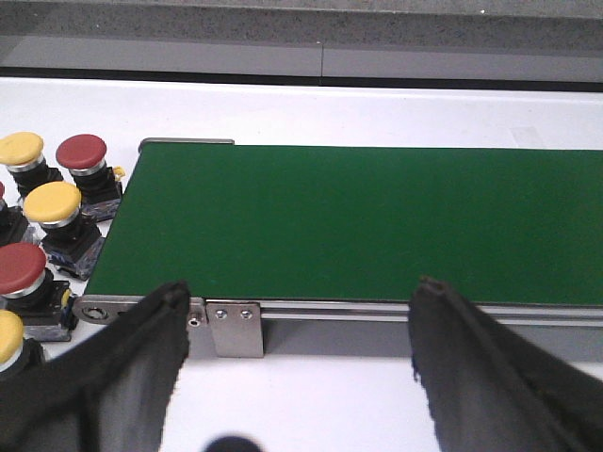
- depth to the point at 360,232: 322 millimeters
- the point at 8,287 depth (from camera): 281 millimeters
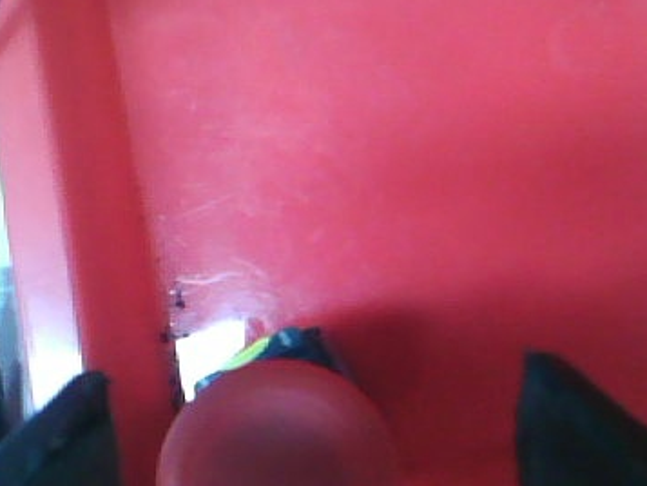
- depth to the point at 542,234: 220 millimeters
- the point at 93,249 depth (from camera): 196 millimeters
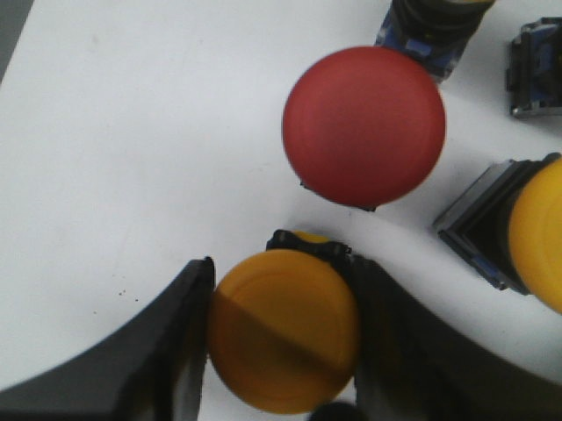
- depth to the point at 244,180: 182 millimeters
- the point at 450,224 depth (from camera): 147 millimeters
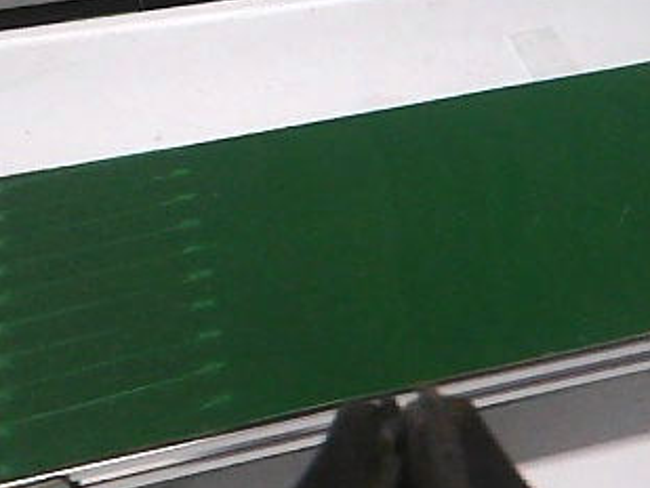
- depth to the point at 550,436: 426 millimeters
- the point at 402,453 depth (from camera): 111 millimeters
